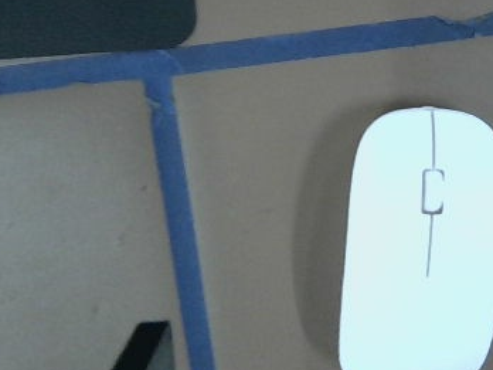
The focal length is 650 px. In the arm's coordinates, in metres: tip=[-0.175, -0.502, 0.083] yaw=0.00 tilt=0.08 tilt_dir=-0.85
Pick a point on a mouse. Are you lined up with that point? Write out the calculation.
Mouse: at (428, 190)
Spot straight below the gripper: (345, 234)
Gap right in the picture ≈ 0.028 m
Gap up in the picture ≈ 0.015 m
Picture right, in the arm's axes = (cos(yaw), sin(yaw)) = (cos(0.00), sin(0.00)) = (1.000, 0.000)
Picture up, in the arm's axes = (-sin(yaw), cos(yaw)) = (0.000, 1.000)
Move = gap right × picture right + gap up × picture up = 0.028 × (1.000, 0.000) + 0.015 × (0.000, 1.000) = (0.028, 0.015) m
Target = tip + move = (-0.175, -0.502) + (0.028, 0.015) = (-0.147, -0.487) m
Length of the move = √(0.028² + 0.015²) = 0.032 m
Lined up (within 0.02 m)? 0.032 ≥ 0.02, so no
